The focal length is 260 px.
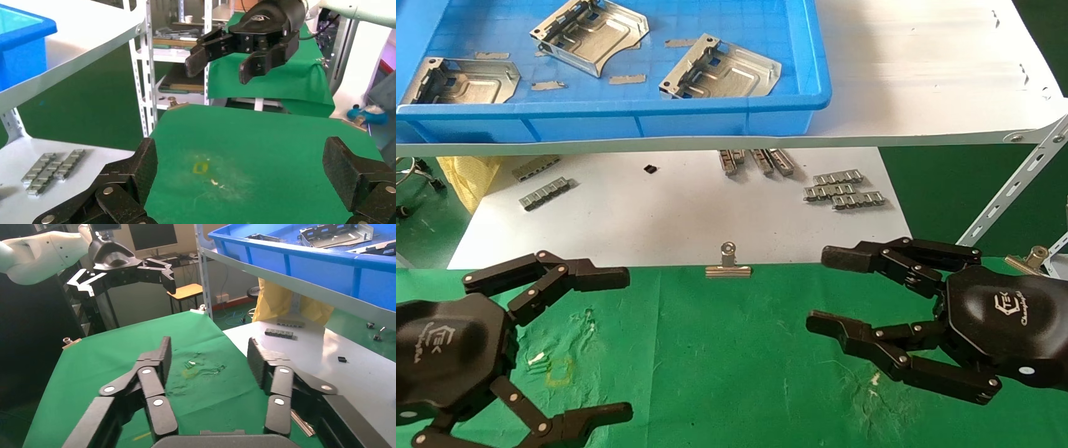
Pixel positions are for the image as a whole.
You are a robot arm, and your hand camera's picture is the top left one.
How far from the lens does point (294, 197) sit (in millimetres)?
513

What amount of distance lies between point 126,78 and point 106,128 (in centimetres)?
96.0

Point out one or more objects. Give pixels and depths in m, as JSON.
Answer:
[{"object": "table", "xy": [255, 143], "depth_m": 0.679}]

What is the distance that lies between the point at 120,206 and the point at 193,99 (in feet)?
6.203

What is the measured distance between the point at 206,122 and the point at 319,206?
0.384 m

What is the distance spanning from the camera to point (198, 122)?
0.768 metres

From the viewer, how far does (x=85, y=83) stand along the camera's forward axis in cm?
279.9

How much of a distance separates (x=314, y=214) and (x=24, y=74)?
1.719 feet

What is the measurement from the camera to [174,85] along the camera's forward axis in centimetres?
196.6

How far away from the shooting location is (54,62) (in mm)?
468

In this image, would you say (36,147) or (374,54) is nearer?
(36,147)

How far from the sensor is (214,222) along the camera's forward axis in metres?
0.463

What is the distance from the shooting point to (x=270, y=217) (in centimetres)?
47.1

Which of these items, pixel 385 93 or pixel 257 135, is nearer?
pixel 257 135

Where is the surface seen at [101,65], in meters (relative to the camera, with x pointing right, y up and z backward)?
(-1.113, 0.536, -3.223)

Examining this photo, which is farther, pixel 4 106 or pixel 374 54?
pixel 374 54

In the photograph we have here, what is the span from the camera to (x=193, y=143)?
0.676 metres

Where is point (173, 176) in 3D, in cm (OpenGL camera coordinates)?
(-5.2, -13.9, -57.1)
